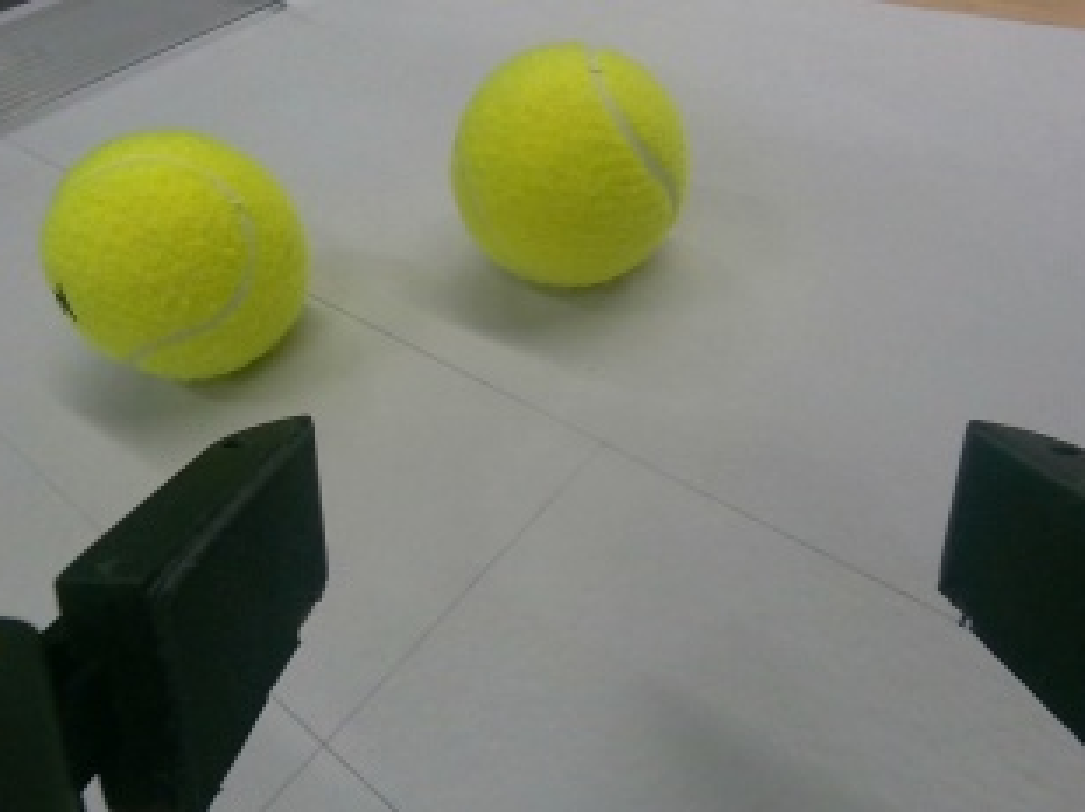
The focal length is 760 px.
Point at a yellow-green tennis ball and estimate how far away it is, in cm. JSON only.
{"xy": [173, 239], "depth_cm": 18.2}
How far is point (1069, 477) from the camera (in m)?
0.077
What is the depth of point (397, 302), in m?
0.241
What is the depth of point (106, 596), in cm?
6.3
